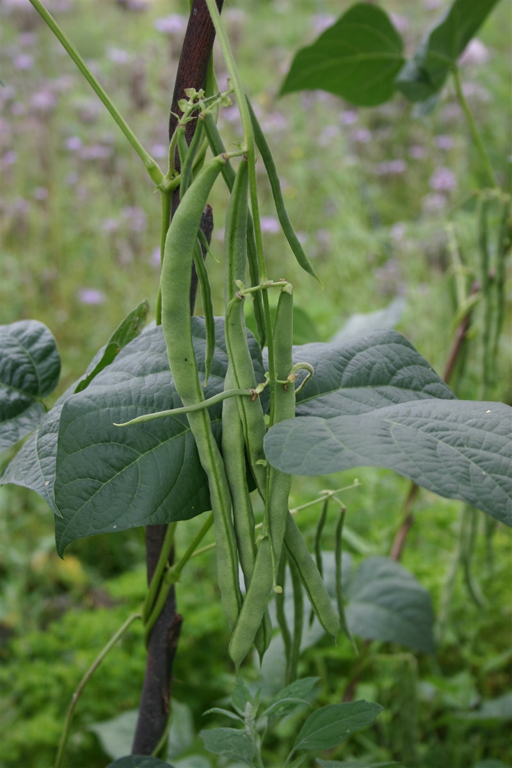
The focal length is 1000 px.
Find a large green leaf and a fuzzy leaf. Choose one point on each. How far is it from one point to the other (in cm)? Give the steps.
Large green leaf: at (135, 452), depth ≈ 41.3 cm
Fuzzy leaf: at (335, 724), depth ≈ 42.0 cm
Gap across the image ≈ 14.1 cm
Depth gap = 42.0 - 41.3 = 0.7 cm
Total distance = √(gap across the image² + depth gap²) = √(14.1² + 0.7²) = 14.1 cm
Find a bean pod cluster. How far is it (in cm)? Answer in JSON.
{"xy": [237, 406], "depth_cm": 41.0}
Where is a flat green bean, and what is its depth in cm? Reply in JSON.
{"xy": [242, 370], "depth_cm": 40.7}
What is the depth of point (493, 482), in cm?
36.9
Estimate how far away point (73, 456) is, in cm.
40.2
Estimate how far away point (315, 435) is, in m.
0.379
